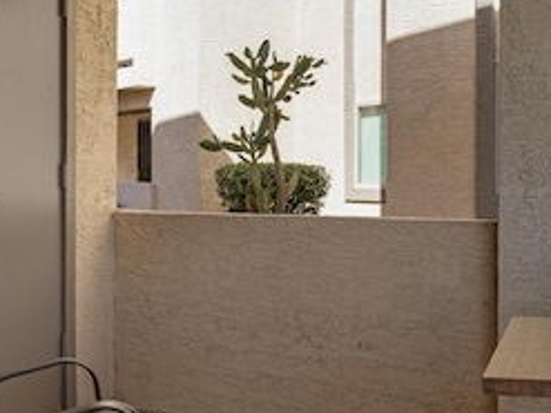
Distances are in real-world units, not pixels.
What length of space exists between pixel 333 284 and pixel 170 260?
92 cm

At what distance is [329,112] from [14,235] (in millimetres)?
6359

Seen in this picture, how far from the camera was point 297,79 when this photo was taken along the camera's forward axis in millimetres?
4866

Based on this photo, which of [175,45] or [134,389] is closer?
[134,389]

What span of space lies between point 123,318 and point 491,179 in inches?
170

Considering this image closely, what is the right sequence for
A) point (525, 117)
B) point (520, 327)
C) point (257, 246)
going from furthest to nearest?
1. point (257, 246)
2. point (525, 117)
3. point (520, 327)

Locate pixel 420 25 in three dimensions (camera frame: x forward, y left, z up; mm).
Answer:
(7824, -1528, 1901)

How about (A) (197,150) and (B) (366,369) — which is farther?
(A) (197,150)

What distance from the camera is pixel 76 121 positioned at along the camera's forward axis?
12.6ft

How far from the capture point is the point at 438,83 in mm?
7638

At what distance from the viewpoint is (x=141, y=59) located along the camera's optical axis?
10643 millimetres

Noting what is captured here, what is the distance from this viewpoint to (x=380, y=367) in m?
3.63

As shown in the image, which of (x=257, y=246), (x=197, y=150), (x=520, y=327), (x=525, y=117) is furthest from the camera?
(x=197, y=150)

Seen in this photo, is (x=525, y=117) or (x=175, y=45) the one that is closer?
(x=525, y=117)

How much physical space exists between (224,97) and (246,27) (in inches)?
36.9

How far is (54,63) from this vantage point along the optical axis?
3652 millimetres

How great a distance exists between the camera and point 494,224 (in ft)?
11.1

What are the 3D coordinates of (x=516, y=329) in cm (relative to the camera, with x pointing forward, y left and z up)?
(218, -70, -35)

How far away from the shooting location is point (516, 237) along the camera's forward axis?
326 centimetres

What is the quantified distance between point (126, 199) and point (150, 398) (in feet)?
24.6

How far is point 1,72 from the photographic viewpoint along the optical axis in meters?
3.30

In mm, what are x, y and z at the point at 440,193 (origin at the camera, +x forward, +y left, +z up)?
(7562, -1672, 139)

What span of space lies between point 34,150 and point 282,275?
4.34ft
